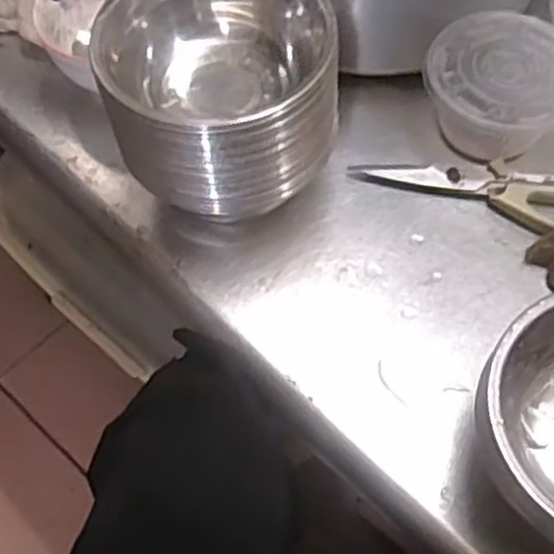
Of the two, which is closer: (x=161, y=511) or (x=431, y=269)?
(x=161, y=511)

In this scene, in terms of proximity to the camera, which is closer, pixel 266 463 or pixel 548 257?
pixel 266 463

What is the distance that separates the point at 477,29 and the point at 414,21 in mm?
51

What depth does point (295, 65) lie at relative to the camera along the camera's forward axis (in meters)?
0.51

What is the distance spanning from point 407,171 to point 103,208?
229 mm

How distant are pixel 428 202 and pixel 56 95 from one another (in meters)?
0.31

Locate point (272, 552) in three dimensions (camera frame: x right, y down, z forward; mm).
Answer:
(-2, 153, 405)

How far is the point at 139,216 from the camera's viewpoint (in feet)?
1.87

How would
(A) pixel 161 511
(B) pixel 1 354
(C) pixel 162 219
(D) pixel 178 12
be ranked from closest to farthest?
(A) pixel 161 511 < (D) pixel 178 12 < (C) pixel 162 219 < (B) pixel 1 354

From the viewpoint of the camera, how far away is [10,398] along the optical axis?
119.4cm

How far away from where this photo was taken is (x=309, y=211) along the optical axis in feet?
1.85

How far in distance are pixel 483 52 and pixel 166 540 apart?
0.41 meters

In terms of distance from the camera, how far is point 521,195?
0.56 meters

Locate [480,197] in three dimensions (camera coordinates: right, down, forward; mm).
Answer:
(150, -57, 569)

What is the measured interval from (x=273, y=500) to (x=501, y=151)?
12.55 inches

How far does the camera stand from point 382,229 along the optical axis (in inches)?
21.80

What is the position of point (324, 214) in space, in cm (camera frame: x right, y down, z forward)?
(3.4, -4.4, 56.2)

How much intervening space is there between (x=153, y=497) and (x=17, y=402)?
884 millimetres

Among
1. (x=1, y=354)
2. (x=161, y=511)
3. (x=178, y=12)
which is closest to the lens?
(x=161, y=511)

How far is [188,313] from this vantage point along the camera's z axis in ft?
1.74

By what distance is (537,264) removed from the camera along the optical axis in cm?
53.8

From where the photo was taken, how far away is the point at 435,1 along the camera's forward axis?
59.3 centimetres

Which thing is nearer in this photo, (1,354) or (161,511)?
(161,511)
